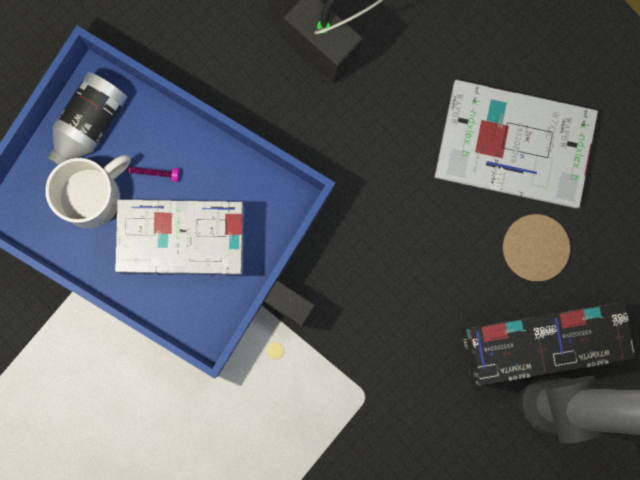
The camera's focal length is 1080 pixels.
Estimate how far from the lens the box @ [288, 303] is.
140cm

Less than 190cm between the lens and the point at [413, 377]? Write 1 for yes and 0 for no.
1

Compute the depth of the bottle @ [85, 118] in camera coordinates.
142cm

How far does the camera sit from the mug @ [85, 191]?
147cm

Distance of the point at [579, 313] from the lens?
142cm

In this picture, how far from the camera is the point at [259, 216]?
148cm

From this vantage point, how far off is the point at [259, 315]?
147cm

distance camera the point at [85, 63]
149cm

